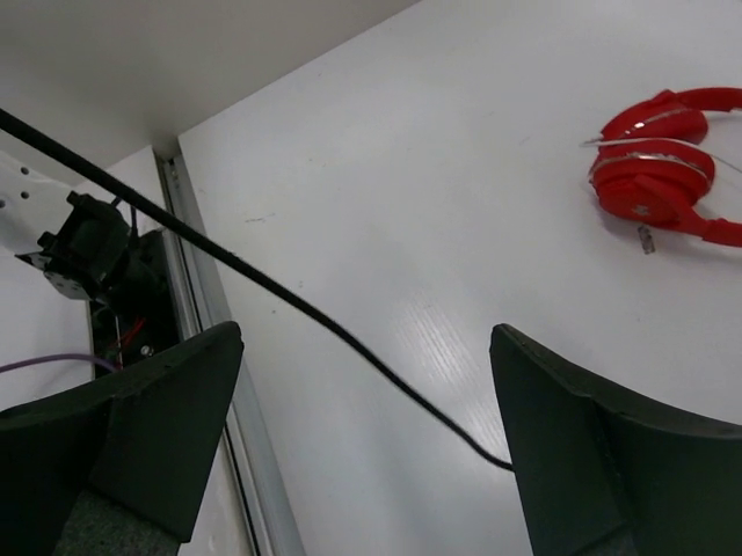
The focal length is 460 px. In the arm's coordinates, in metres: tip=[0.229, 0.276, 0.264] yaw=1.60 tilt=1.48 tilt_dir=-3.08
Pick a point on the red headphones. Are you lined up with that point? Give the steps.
Red headphones: pixel (647, 180)
Where the gripper would land if it went straight down: (460, 477)
Gap right in the picture ≈ 0.177 m
Gap up in the picture ≈ 0.200 m
Picture right, in the arm's axes = (cos(yaw), sin(yaw)) = (cos(1.60), sin(1.60)) = (-0.029, 1.000)
Picture up, in the arm's axes = (-sin(yaw), cos(yaw)) = (-1.000, -0.029)
Move = gap right × picture right + gap up × picture up = 0.177 × (-0.029, 1.000) + 0.200 × (-1.000, -0.029) = (-0.205, 0.171) m
Goal = tip + move = (0.229, 0.276) + (-0.205, 0.171) = (0.024, 0.447) m
Length of the move = √((-0.205)² + 0.171²) = 0.267 m
Lined up (within 0.02 m)? 0.267 ≥ 0.02, so no
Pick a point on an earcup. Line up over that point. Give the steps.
Earcup: pixel (681, 167)
Where the gripper would land if it went straight down: (460, 477)
Gap right in the picture ≈ 0.202 m
Gap up in the picture ≈ 0.204 m
Picture right, in the arm's axes = (cos(yaw), sin(yaw)) = (cos(1.60), sin(1.60)) = (-0.029, 1.000)
Picture up, in the arm's axes = (-sin(yaw), cos(yaw)) = (-1.000, -0.029)
Move = gap right × picture right + gap up × picture up = 0.202 × (-0.029, 1.000) + 0.204 × (-1.000, -0.029) = (-0.210, 0.196) m
Goal = tip + move = (0.229, 0.276) + (-0.210, 0.196) = (0.019, 0.472) m
Length of the move = √((-0.210)² + 0.196²) = 0.287 m
Already lined up (within 0.02 m)? 0.287 ≥ 0.02, so no
